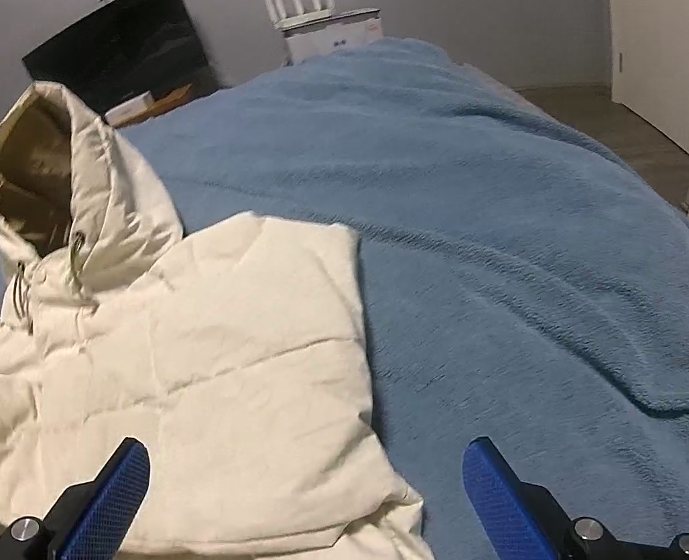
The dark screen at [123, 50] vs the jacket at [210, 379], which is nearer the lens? The jacket.
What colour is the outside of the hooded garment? Cream or off-white
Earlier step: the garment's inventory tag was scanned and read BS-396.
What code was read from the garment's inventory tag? BS-396
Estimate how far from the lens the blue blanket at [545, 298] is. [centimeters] 25 centimeters.
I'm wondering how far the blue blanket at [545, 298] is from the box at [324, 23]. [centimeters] 147 centimeters.
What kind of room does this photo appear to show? A bedroom
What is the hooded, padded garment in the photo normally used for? It is worn to keep a person warm in cold weather.
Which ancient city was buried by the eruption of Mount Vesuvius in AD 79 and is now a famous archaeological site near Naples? The city was Pompeii.
